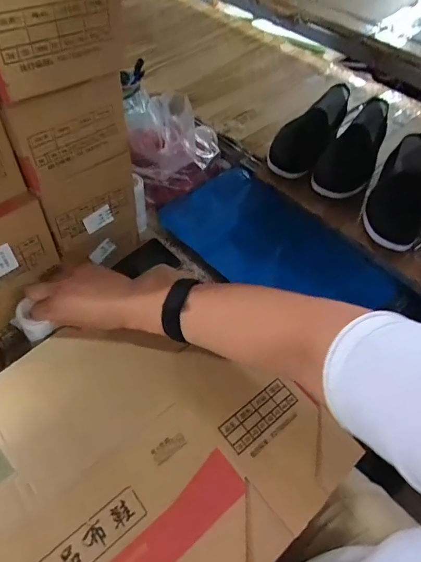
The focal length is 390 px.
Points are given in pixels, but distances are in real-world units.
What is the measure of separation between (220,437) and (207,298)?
0.541ft

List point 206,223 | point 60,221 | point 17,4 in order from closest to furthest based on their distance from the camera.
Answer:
1. point 17,4
2. point 60,221
3. point 206,223

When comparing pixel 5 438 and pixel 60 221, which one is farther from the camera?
pixel 60 221

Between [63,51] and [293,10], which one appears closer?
[63,51]

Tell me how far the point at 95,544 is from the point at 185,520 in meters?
0.09

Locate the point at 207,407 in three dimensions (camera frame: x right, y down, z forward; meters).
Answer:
(-0.003, 0.145, 0.449)

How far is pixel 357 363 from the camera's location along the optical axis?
0.26 metres

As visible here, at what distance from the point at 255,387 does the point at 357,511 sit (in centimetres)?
22.3

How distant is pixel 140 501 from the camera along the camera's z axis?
1.295 ft

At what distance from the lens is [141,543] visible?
379mm

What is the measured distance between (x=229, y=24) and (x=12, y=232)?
122.2 centimetres

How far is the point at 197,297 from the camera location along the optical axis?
391 mm

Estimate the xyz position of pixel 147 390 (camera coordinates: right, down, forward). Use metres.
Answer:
(-0.073, 0.126, 0.453)

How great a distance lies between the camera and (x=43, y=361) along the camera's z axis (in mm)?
457

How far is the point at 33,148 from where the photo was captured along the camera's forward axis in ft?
1.32

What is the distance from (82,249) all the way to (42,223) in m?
0.12

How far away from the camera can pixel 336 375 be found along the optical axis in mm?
274

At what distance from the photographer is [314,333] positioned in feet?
1.04

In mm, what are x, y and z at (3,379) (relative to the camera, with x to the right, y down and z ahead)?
(-238, 114, 451)

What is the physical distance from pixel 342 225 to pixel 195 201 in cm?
29.4

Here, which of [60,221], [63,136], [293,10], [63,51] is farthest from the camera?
[293,10]

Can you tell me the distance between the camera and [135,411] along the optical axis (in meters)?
0.44

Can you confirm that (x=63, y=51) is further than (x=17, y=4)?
Yes
